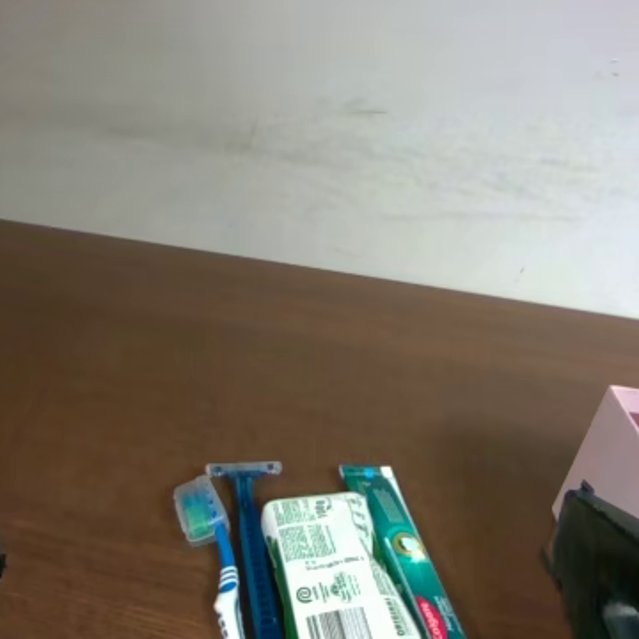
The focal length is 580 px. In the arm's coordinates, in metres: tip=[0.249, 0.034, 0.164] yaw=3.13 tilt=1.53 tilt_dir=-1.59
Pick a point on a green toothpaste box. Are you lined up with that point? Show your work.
Green toothpaste box: at (398, 549)
Going straight down, the gripper lands: below the image
Error right in the image ~ 0.078 m
Error up in the image ~ 0.136 m
Image right, in the arm's axes = (cos(yaw), sin(yaw)) = (cos(3.13), sin(3.13)) = (-1.000, 0.012)
Image up, in the arm's axes = (-sin(yaw), cos(yaw)) = (-0.012, -1.000)
Move = error right * image right + error up * image up = 0.078 * (-1.000, 0.012) + 0.136 * (-0.012, -1.000) = (-0.080, -0.135) m
New position = tip + move = (0.249, 0.034) + (-0.080, -0.135) = (0.169, -0.101) m
Length of the move = sqrt((-0.080)**2 + (-0.135)**2) = 0.157 m
Lined up (within 0.02 m)? 0.157 >= 0.02, so no
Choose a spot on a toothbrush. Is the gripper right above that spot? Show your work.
Toothbrush: at (201, 513)
Going straight down, the gripper lands: below the image
Error right in the image ~ -0.025 m
Error up in the image ~ 0.157 m
Image right, in the arm's axes = (cos(yaw), sin(yaw)) = (cos(3.13), sin(3.13)) = (-1.000, 0.012)
Image up, in the arm's axes = (-sin(yaw), cos(yaw)) = (-0.012, -1.000)
Move = error right * image right + error up * image up = -0.025 * (-1.000, 0.012) + 0.157 * (-0.012, -1.000) = (0.023, -0.157) m
New position = tip + move = (0.249, 0.034) + (0.023, -0.157) = (0.272, -0.123) m
Length of the move = sqrt(0.023**2 + (-0.157)**2) = 0.159 m
Lined up (within 0.02 m)? 0.159 >= 0.02, so no
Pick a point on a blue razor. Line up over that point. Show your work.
Blue razor: at (240, 473)
Going straight down, the gripper lands: below the image
Error right in the image ~ -0.005 m
Error up in the image ~ 0.194 m
Image right, in the arm's axes = (cos(yaw), sin(yaw)) = (cos(3.13), sin(3.13)) = (-1.000, 0.012)
Image up, in the arm's axes = (-sin(yaw), cos(yaw)) = (-0.012, -1.000)
Move = error right * image right + error up * image up = -0.005 * (-1.000, 0.012) + 0.194 * (-0.012, -1.000) = (0.003, -0.194) m
New position = tip + move = (0.249, 0.034) + (0.003, -0.194) = (0.252, -0.160) m
Length of the move = sqrt(0.003**2 + (-0.194)**2) = 0.194 m
Already lined up (within 0.02 m)? 0.194 >= 0.02, so no
